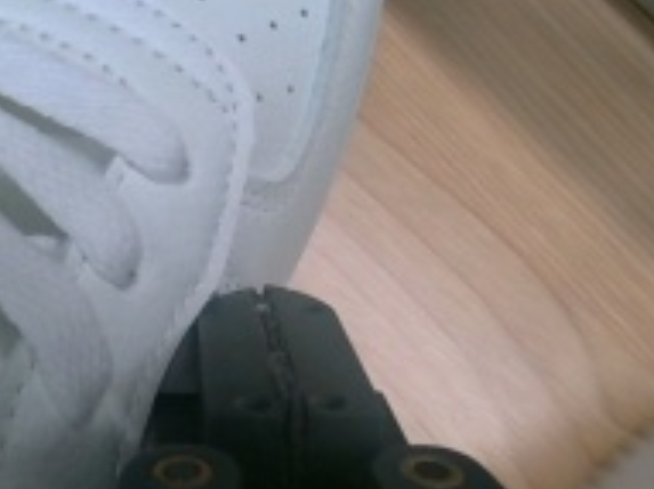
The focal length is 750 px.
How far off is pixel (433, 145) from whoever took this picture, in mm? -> 180mm
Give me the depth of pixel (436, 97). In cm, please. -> 18.2cm
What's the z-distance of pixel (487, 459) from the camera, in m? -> 0.171m
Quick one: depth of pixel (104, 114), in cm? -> 8.7cm
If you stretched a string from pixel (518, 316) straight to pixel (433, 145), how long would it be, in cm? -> 4.4cm
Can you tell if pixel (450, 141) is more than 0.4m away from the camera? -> No
